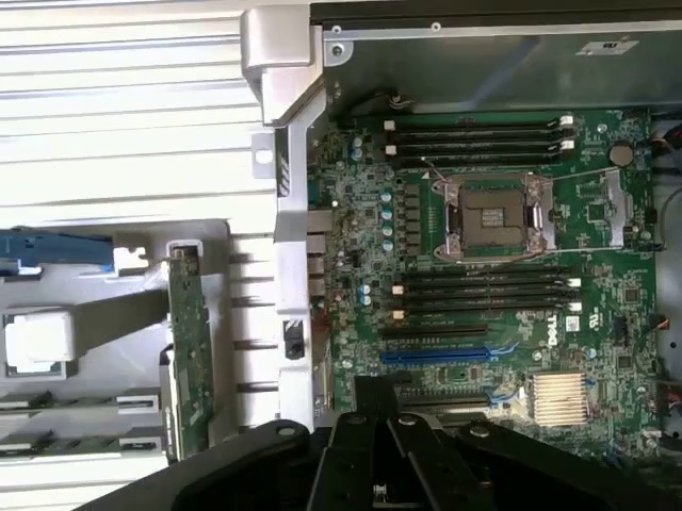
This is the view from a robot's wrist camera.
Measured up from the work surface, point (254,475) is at 29 cm.
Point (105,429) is 0 cm above the work surface.
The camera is 38 cm above the work surface.
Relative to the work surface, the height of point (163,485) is 30 cm.
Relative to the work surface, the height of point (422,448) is 28 cm.
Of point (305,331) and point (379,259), point (305,331) is higher.
